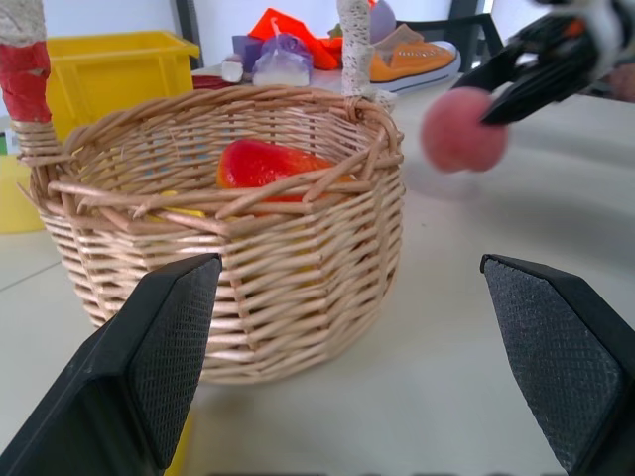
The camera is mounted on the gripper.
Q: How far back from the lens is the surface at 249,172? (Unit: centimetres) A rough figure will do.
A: 24 cm
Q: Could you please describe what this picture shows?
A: A wicker basket with a shiny red item inside stands on a pale table between two dark gripper fingers, while another black gripper holds a round pink object and assorted colorful items sit in the background.
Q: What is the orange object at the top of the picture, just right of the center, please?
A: An orange shoe
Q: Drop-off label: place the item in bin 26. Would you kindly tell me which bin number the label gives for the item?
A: The label gives bin 26.
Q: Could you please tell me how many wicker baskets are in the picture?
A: There is one wicker basket.
